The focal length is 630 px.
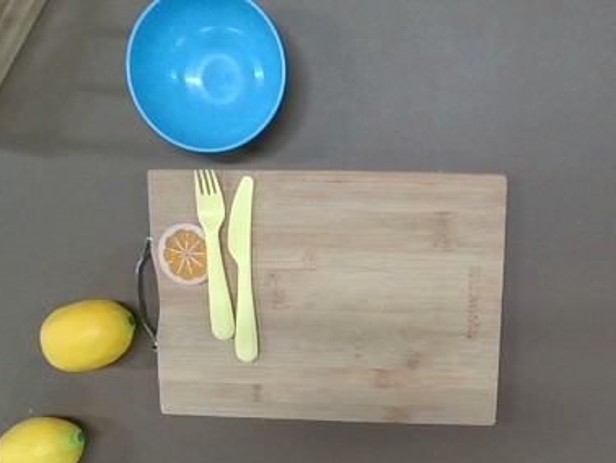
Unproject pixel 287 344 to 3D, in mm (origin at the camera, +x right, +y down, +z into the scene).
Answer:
(-19, 108, 598)

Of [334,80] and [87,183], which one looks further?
[87,183]

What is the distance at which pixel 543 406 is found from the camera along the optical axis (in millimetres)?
575

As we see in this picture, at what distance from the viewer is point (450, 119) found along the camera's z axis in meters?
0.569

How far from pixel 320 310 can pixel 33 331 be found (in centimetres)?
29.0

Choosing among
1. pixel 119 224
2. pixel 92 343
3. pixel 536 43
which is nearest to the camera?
pixel 536 43

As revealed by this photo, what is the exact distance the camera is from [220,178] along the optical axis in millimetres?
594

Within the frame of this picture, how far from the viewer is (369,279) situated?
580 millimetres

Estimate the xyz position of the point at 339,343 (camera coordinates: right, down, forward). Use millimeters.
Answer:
(30, 105, 589)

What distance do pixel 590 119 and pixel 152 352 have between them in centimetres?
46.8

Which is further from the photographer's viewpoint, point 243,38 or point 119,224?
point 119,224

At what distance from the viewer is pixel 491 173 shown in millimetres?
567

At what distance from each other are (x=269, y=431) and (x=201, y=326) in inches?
4.91

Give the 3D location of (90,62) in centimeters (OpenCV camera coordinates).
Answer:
(-19.5, -15.1, 61.9)

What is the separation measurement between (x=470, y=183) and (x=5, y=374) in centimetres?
49.6

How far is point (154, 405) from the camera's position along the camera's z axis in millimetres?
639

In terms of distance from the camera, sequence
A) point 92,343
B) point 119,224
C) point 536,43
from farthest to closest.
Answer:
point 119,224
point 92,343
point 536,43

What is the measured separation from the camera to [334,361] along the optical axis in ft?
1.942

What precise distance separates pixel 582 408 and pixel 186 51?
0.491 metres

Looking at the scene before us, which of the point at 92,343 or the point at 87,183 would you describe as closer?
the point at 92,343

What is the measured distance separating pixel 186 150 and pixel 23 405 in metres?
0.310

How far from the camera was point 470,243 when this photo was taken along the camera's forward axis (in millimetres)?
561

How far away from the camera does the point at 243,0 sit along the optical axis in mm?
541
